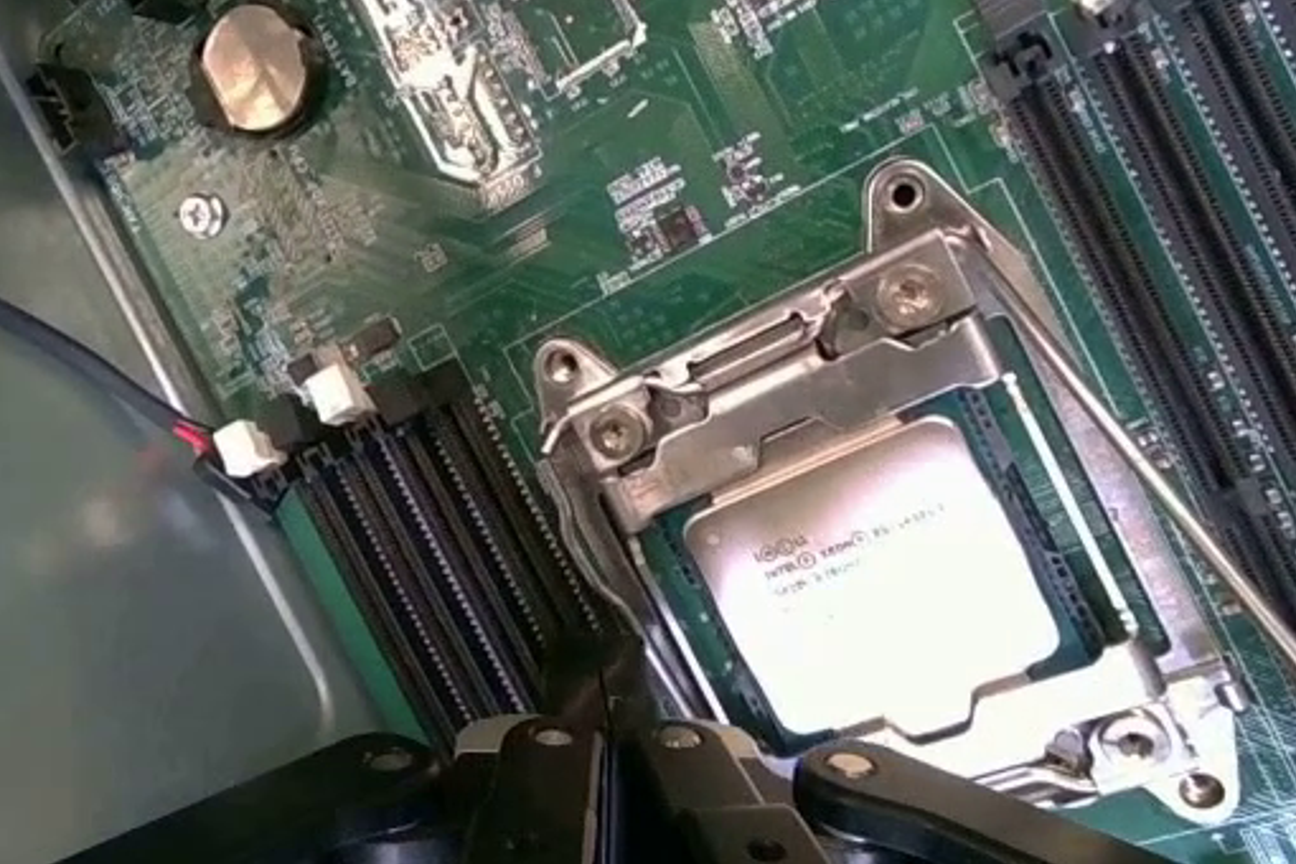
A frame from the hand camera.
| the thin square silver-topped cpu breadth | 1.6 in |
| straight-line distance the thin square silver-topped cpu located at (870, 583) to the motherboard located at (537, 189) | 3.0 in |
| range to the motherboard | 6.1 in |
